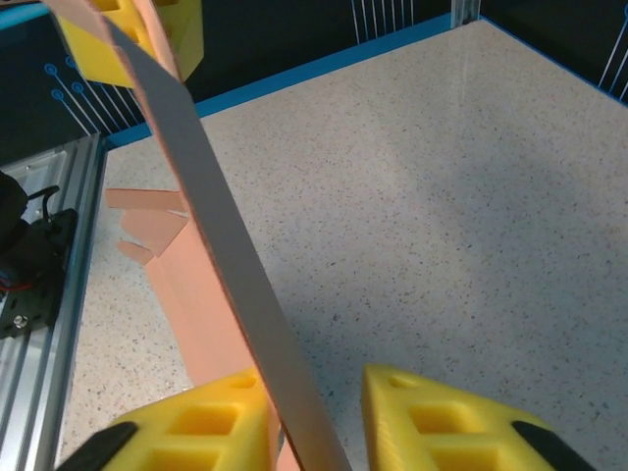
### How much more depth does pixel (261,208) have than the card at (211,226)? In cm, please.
42.0 cm

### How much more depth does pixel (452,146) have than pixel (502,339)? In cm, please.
16.0 cm

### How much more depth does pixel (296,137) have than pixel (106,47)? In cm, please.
43.8 cm

